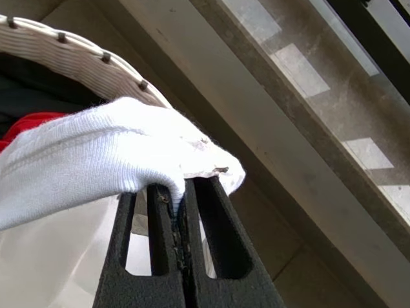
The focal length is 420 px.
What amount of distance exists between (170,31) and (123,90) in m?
0.248

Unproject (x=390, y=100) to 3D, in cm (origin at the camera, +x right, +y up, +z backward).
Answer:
(20.8, 6.1, -52.6)

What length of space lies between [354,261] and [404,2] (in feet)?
1.358

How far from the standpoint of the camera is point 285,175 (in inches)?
26.54

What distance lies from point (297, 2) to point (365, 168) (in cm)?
20.2

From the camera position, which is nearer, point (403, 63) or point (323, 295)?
point (403, 63)

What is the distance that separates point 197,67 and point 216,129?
0.143 metres

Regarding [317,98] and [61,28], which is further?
[61,28]

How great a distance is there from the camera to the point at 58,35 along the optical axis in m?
0.326

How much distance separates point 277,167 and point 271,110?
0.450 feet

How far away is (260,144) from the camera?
651 millimetres

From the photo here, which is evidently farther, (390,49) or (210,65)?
(210,65)

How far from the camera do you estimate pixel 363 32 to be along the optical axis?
47.5 cm

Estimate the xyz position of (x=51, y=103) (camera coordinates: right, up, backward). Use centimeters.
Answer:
(-13.9, 4.6, -36.7)

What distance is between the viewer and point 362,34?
0.478 m

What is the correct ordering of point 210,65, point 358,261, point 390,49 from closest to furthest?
point 390,49, point 210,65, point 358,261

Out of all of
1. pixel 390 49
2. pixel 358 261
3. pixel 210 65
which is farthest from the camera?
pixel 358 261

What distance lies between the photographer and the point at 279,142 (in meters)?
0.611

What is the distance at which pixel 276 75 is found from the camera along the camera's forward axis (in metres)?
0.486

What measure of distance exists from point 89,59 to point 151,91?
0.059m

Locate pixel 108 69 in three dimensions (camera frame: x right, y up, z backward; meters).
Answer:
(-0.081, 0.071, -0.349)

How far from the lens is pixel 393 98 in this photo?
0.527 meters

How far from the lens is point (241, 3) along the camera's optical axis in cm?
46.8
